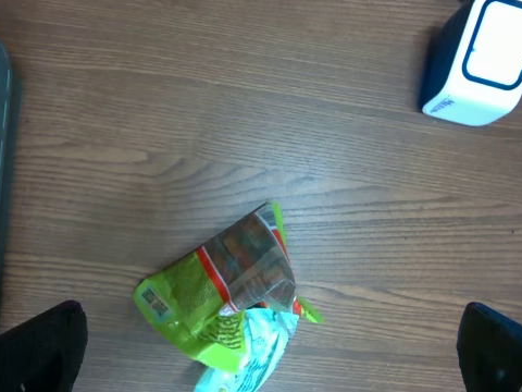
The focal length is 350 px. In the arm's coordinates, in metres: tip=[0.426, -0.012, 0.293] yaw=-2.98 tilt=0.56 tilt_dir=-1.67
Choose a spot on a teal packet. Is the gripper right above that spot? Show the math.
Teal packet: pixel (269, 325)
Going straight down, the gripper lands at: (223, 252)
Gap right in the picture ~ 0.045 m
Gap up in the picture ~ -0.068 m
Picture right, in the arm's axes = (cos(yaw), sin(yaw)) = (cos(-2.98), sin(-2.98)) = (-0.987, -0.161)
Picture up, in the arm's axes = (-sin(yaw), cos(yaw)) = (0.161, -0.987)
Move = gap right * picture right + gap up * picture up = 0.045 * (-0.987, -0.161) + (-0.068) * (0.161, -0.987) = (-0.055, 0.060) m
Target = tip + move = (0.426, -0.012) + (-0.055, 0.060) = (0.371, 0.048) m
Length of the move = sqrt((-0.055)**2 + 0.060**2) = 0.081 m
Lined up (within 0.02 m)? 0.081 >= 0.02, so no
